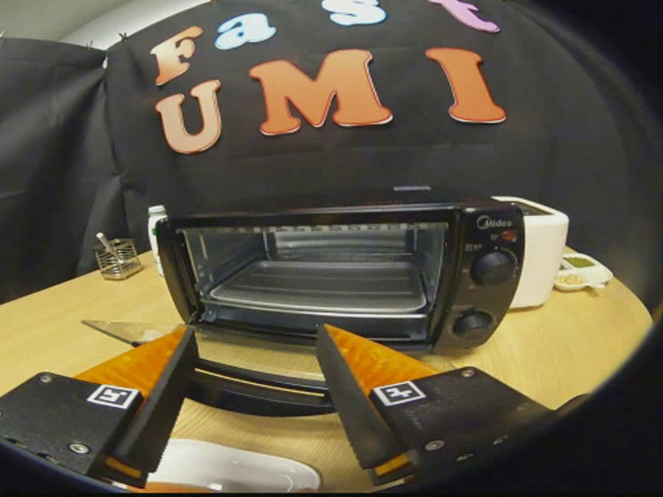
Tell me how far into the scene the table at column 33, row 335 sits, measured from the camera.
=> 26cm.
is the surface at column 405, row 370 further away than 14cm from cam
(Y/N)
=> N.
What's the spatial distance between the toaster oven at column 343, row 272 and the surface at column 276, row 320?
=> 12cm.
